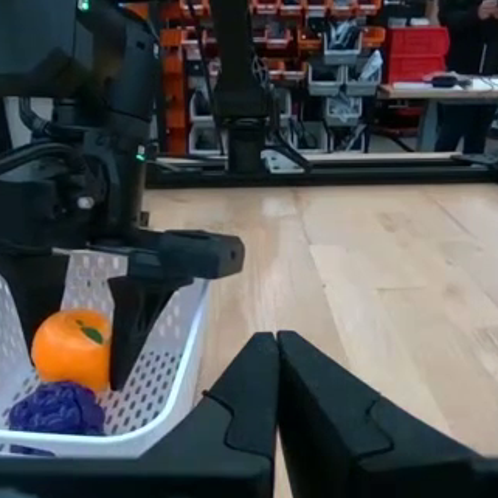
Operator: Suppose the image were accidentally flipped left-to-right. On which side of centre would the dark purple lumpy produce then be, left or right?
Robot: Right.
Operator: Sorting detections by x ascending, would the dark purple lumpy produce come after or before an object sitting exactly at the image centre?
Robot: Before.
